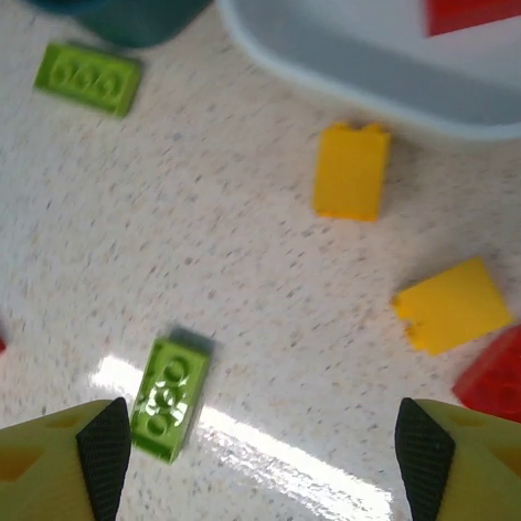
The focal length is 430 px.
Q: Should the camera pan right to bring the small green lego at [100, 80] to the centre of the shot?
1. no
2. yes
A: 1
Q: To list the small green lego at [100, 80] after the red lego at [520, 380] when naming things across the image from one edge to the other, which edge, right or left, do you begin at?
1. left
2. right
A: 2
